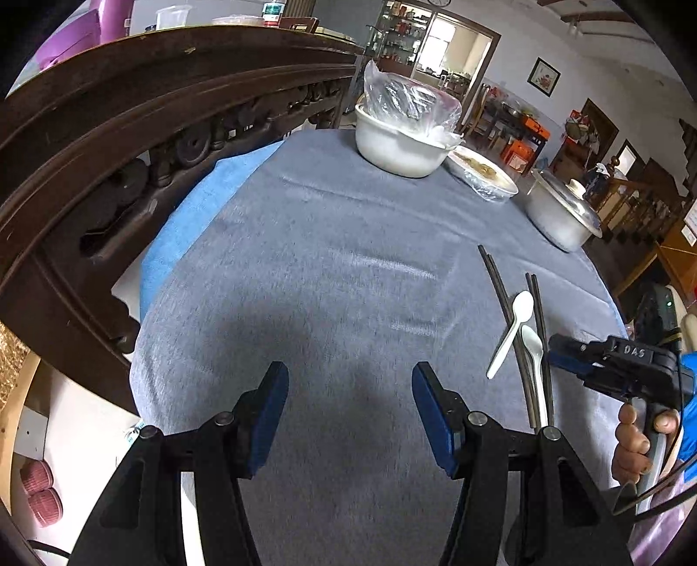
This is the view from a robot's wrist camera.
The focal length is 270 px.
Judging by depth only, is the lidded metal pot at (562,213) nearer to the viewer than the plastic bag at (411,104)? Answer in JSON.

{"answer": false}

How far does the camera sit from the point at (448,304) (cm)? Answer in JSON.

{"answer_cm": 25.7}

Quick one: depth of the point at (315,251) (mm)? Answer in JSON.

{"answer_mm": 253}

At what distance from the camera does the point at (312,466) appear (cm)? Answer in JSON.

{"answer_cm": 14.7}

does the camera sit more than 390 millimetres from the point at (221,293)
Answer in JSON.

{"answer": false}

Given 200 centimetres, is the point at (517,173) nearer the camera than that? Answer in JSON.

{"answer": false}

